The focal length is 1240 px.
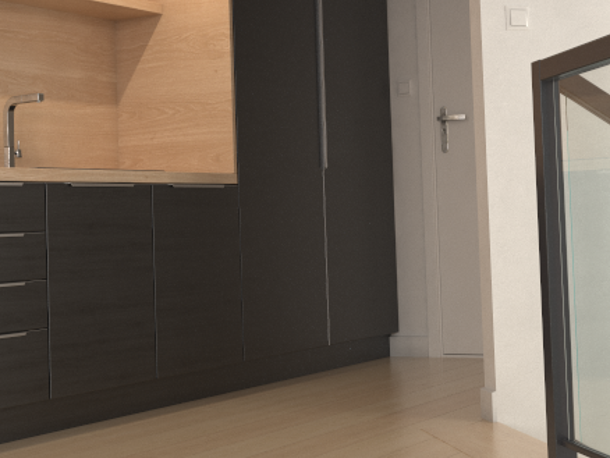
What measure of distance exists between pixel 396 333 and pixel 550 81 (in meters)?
3.16

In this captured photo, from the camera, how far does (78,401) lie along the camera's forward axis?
13.9ft

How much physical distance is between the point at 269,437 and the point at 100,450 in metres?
0.49

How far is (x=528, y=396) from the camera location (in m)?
3.86

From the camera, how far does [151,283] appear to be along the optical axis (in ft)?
14.6

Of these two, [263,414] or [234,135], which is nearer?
[263,414]

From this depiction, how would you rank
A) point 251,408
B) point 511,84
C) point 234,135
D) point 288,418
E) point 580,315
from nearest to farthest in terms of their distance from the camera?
point 580,315 → point 511,84 → point 288,418 → point 251,408 → point 234,135

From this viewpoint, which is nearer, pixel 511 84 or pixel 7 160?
pixel 511 84

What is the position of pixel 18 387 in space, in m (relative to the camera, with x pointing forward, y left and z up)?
(3.96, 0.87, -0.48)

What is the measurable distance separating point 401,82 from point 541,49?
1.99m

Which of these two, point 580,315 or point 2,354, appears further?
point 2,354

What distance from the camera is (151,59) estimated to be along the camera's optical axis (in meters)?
5.09

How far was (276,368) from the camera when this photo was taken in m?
5.14

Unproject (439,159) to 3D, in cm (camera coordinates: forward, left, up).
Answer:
(573, -63, 32)

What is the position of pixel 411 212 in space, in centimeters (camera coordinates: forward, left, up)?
(583, -50, 8)

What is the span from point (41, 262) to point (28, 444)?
1.85ft

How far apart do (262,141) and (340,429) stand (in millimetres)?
1529

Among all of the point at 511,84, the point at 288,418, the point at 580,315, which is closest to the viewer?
the point at 580,315

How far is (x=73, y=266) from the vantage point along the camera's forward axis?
164 inches

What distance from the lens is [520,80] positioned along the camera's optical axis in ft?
12.7

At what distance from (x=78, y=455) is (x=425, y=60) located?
280 centimetres

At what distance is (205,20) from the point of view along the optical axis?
4.93 metres

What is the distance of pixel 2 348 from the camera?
154 inches
